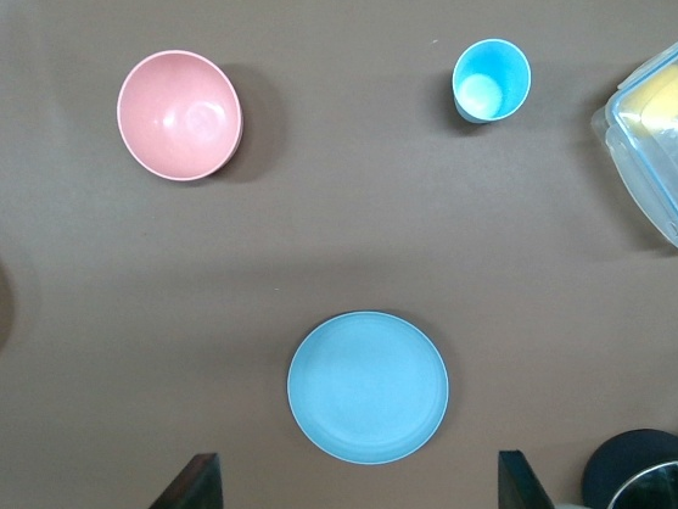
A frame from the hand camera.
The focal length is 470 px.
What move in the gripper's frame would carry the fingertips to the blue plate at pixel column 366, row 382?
1.8 centimeters left, 11.3 centimeters down and 42.7 centimeters forward

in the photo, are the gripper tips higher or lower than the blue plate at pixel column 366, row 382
lower

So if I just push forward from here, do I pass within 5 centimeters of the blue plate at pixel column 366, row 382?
no

